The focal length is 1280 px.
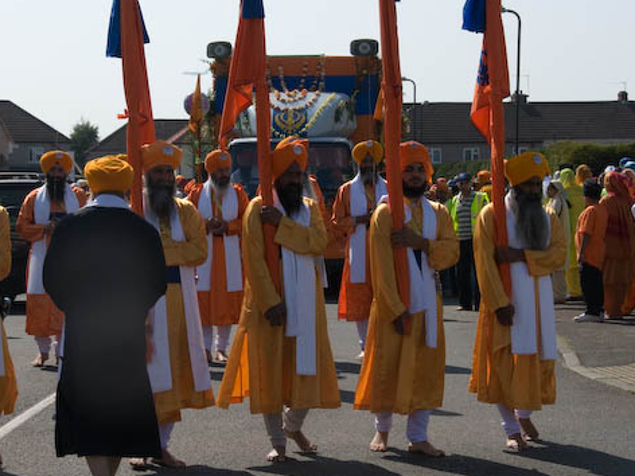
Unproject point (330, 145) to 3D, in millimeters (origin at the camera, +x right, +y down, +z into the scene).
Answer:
(189, -1362, 18901)

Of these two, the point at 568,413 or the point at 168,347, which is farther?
the point at 568,413

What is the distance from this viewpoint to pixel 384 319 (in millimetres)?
8151

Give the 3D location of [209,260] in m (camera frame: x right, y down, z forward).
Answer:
(-1.06, 0.22, 12.50)

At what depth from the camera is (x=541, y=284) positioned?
836 cm

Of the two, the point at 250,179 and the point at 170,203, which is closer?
the point at 170,203

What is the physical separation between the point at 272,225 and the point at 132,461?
170 cm

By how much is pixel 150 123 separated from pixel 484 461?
329cm

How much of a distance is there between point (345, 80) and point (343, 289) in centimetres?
798

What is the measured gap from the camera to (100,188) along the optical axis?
678 centimetres

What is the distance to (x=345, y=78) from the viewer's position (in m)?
19.4

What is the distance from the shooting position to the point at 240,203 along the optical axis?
41.0 feet

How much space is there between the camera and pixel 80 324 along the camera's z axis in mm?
6564

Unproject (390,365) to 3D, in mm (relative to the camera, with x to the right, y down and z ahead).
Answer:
(466, 808, 8136)

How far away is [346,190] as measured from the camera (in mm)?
11908

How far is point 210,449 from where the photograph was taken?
329 inches

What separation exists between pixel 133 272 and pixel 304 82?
12843 mm

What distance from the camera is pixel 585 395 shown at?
34.1 feet

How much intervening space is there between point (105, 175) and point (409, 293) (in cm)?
228

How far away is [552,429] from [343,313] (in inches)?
131

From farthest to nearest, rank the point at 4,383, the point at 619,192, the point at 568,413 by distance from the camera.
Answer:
the point at 619,192
the point at 568,413
the point at 4,383

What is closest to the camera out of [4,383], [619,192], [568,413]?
[4,383]
